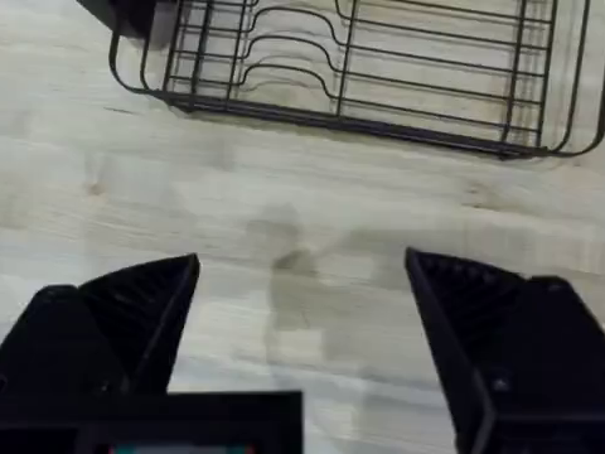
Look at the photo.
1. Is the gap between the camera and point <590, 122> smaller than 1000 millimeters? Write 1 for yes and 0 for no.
1
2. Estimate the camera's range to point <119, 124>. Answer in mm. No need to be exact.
469
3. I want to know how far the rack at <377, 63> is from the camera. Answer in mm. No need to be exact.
466
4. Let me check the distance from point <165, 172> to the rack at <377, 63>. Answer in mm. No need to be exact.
241
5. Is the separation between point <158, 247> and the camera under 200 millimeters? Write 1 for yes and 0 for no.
0
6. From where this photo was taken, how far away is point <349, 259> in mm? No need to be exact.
454
